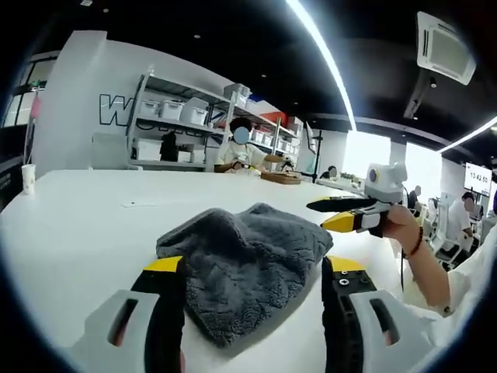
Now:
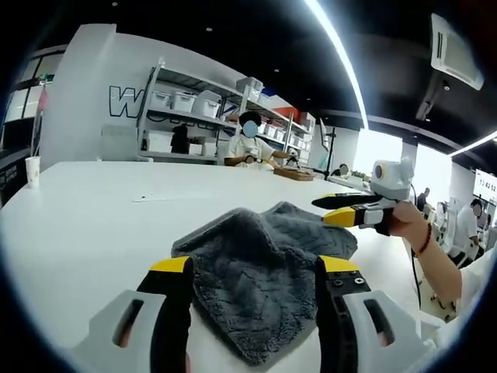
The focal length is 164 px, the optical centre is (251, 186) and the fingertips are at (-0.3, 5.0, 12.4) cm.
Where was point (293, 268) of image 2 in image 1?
[262, 261]
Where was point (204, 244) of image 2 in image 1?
[183, 239]
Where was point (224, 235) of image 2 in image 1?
[200, 231]
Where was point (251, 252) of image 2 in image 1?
[224, 246]
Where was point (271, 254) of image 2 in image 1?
[241, 248]
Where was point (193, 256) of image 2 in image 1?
[173, 250]
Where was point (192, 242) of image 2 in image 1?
[173, 238]
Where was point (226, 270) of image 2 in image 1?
[201, 262]
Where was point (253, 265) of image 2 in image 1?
[225, 258]
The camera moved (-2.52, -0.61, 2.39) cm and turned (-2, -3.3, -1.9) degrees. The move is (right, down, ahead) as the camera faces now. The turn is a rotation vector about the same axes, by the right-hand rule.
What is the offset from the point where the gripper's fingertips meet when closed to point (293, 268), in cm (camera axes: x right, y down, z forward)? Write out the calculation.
In image 1: (262, 261)
Lens distortion: too large to triangulate
Estimated depth ≈ 16.4 cm
Right of the camera ≈ 4.7 cm
Down from the camera ≈ 9.2 cm
Offset = (right, down, depth) - fingertips = (4.7, 9.2, 16.4) - (-0.3, 5.0, 12.4) = (5.0, 4.2, 4.0) cm
Between the fingers? no
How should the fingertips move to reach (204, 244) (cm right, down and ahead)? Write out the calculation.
In image 1: (183, 239)
Lens distortion: too large to triangulate
Estimated depth ≈ 16.5 cm
Right of the camera ≈ -5.0 cm
Down from the camera ≈ 6.2 cm
Offset = (right, down, depth) - fingertips = (-5.0, 6.2, 16.5) - (-0.3, 5.0, 12.4) = (-4.7, 1.2, 4.1) cm
Between the fingers? no
